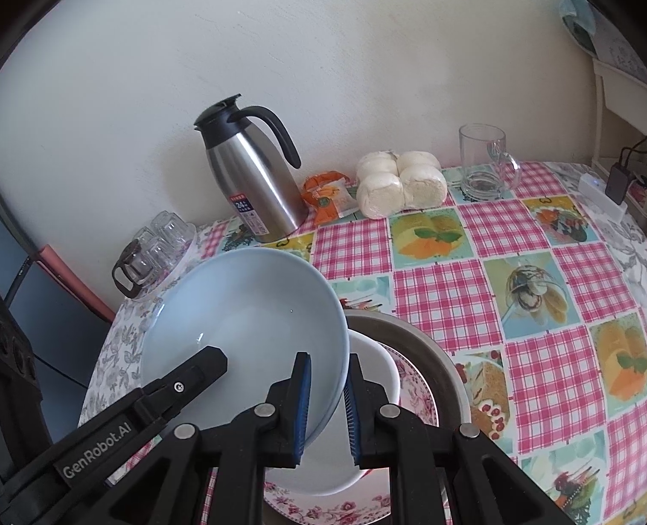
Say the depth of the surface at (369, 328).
9 in.
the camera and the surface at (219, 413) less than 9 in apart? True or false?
True.
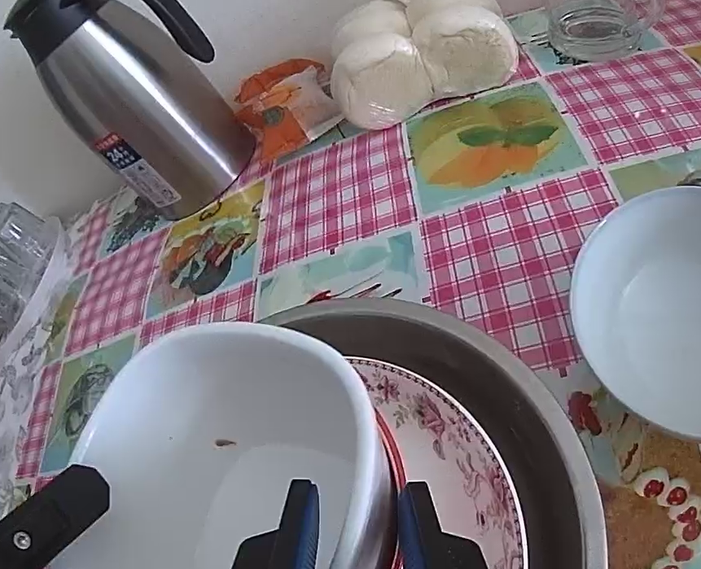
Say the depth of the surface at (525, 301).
10 in.
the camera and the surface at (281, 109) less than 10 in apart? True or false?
False.
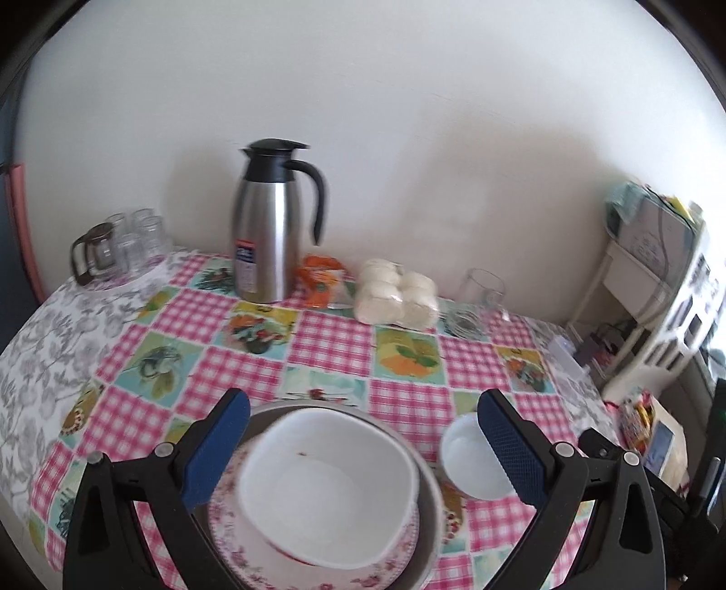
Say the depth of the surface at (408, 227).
22 in.
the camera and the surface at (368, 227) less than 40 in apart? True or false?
True.
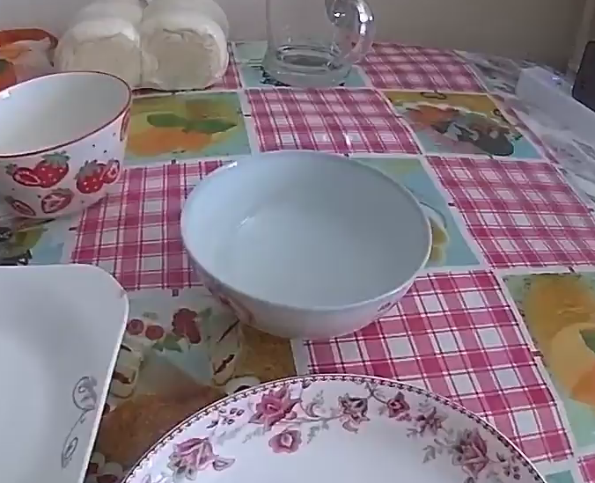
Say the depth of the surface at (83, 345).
9 in.
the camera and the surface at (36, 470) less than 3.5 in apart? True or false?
False.
